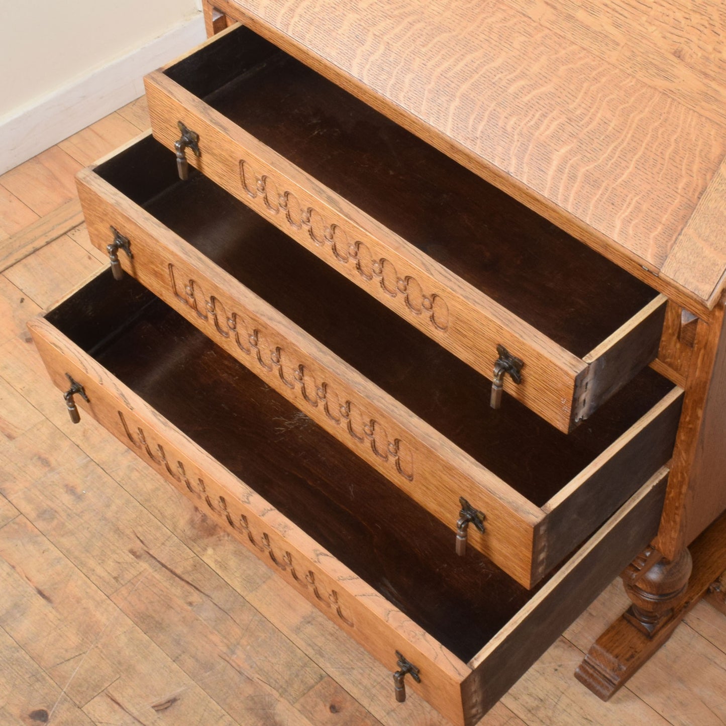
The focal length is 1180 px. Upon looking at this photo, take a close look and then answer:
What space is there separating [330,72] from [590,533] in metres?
0.53

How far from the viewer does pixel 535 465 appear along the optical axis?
4.21 ft

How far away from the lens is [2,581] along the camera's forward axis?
5.23 ft

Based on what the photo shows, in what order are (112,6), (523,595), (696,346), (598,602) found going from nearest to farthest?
(696,346) → (523,595) → (598,602) → (112,6)

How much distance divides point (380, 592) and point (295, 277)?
41cm

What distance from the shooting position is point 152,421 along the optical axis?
1.28 metres

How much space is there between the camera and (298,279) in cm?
147

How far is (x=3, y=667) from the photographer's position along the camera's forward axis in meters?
1.51

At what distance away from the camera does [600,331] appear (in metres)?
1.17

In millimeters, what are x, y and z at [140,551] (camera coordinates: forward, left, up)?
(1614, 304, -258)

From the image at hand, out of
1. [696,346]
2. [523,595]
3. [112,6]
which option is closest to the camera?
[696,346]

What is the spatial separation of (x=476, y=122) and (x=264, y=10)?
29cm

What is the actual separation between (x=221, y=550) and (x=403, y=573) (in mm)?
383

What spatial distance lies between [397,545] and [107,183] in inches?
20.5

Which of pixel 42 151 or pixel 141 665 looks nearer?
pixel 141 665

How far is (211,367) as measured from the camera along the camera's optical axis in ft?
4.92

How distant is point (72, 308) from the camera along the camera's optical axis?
1.45 metres

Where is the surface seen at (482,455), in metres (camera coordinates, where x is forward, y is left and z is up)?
(1.30, -0.13, -0.10)

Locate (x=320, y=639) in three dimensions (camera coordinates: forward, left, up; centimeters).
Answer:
(153, 5, -36)

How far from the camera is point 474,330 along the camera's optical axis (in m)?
1.07

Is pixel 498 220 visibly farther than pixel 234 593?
No

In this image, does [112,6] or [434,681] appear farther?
[112,6]

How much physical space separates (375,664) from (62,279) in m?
0.84
